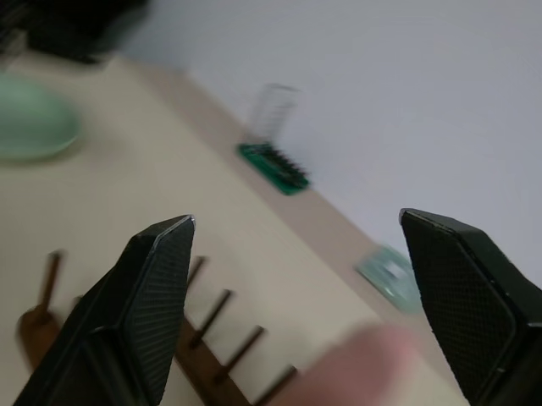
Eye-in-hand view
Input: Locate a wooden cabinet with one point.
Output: I can't tell, because I don't see any wooden cabinet.
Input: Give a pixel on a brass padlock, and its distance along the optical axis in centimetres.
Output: There isn't a brass padlock in this view.
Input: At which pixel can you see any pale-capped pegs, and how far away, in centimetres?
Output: I'd need a view that shows the pale-capped pegs, and this one doesn't.
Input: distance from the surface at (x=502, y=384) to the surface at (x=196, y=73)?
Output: In the real scene, the surface at (x=502, y=384) and the surface at (x=196, y=73) are separated by 91.3cm, point to point.
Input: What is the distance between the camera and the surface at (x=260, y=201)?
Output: Relative to the camera, the surface at (x=260, y=201) sits at a depth of 57.4cm.
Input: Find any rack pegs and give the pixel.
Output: (x=212, y=318)
